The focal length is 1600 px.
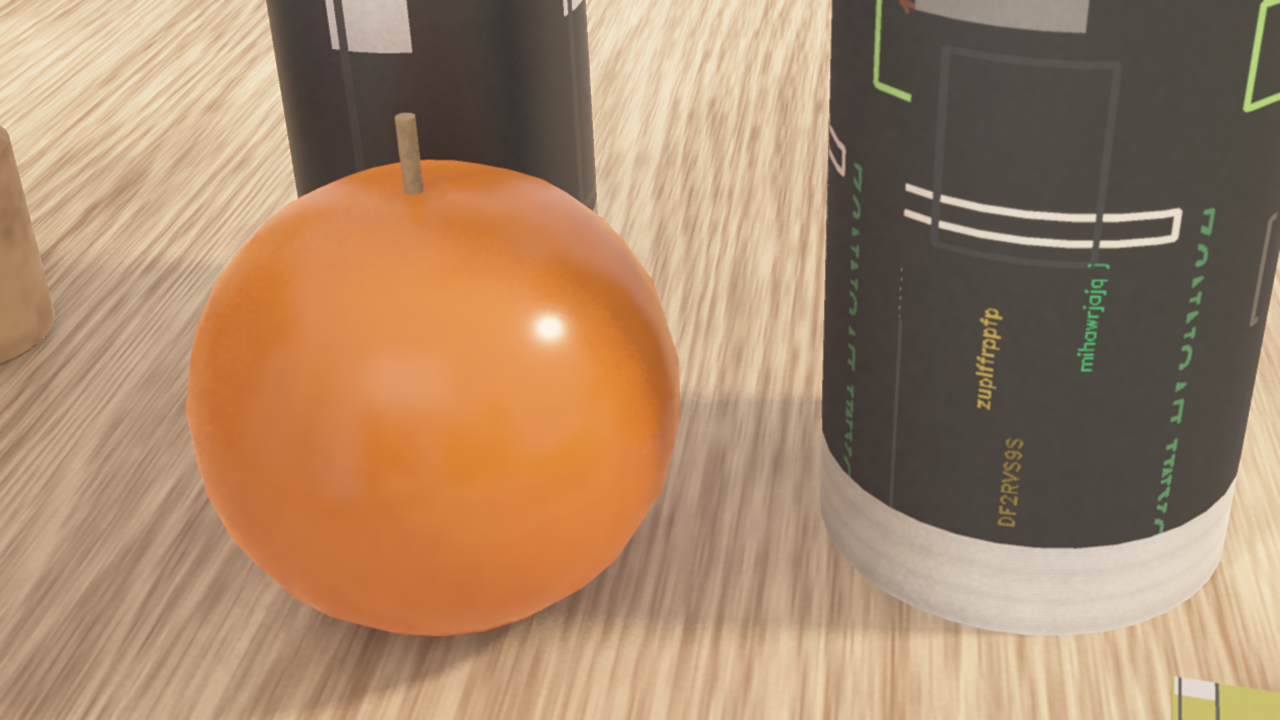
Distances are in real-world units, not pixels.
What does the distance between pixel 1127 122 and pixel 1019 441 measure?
0.044 m

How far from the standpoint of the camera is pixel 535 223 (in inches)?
7.95

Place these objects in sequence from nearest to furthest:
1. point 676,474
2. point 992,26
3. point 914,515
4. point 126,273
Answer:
point 992,26 → point 914,515 → point 676,474 → point 126,273

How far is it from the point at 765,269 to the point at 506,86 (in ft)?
0.276

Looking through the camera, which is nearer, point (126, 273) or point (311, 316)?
point (311, 316)

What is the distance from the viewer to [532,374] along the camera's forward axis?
191 mm

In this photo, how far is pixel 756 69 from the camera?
1.336 ft

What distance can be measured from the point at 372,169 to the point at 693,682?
0.081 metres

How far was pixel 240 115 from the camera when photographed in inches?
15.49

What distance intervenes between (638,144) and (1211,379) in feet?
0.618

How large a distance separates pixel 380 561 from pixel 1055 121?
95 mm

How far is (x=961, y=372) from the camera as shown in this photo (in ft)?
0.663

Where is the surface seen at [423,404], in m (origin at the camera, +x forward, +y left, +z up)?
(0.187, 0.025, -0.005)

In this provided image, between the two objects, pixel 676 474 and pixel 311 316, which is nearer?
pixel 311 316

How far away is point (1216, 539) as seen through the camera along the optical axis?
224 mm

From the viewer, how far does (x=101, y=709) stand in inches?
8.40

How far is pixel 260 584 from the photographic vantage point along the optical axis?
23.5cm

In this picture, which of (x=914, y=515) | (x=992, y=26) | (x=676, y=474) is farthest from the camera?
(x=676, y=474)

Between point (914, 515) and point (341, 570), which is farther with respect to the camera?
point (914, 515)

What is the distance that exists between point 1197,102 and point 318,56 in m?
0.131

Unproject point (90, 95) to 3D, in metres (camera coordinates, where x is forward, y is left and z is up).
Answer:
(0.409, 0.140, 0.068)

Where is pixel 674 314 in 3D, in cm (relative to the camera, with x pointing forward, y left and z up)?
(30.0, -0.6, 0.9)

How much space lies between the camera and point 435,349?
188 millimetres
